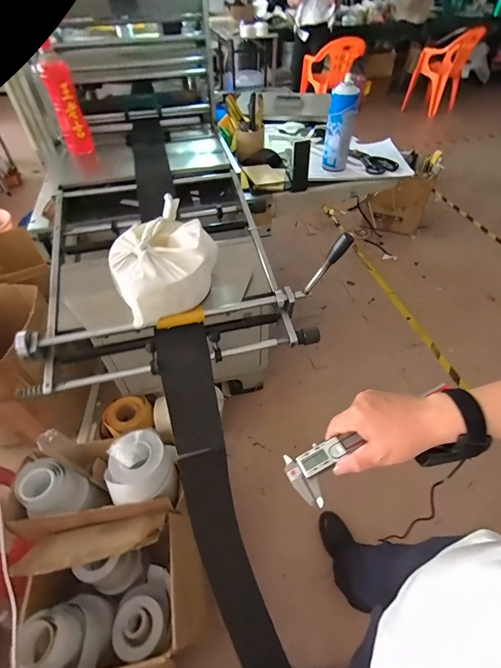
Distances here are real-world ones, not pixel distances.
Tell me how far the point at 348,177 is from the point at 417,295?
1.406m

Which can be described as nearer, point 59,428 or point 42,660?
point 42,660

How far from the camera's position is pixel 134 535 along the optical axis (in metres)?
0.851

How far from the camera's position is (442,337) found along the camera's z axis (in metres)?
2.015

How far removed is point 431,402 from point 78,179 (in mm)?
896

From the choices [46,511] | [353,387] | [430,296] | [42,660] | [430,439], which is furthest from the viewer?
[430,296]

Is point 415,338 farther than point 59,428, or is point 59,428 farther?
point 415,338

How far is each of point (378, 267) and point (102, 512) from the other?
1959 millimetres

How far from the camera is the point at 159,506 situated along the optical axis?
927 mm

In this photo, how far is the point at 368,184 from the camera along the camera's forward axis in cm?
86.5

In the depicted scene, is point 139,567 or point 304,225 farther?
point 304,225

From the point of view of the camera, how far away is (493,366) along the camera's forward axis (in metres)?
1.896

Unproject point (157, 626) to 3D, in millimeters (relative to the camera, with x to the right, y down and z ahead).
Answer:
(-245, 769, 886)

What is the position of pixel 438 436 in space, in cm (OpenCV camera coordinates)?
(20.1, 10.9, 35.9)

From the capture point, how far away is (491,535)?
50.1cm

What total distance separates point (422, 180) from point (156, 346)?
6.874 feet

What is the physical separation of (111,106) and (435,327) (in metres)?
1.948

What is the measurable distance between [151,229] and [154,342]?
183 millimetres

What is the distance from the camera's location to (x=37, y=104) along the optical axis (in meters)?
0.988

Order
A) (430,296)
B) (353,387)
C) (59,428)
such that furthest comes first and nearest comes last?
(430,296)
(353,387)
(59,428)

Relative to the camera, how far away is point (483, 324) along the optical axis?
194.5cm

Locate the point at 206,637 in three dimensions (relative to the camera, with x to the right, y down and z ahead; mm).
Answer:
(-110, 752, 835)

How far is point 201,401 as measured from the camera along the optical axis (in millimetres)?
565
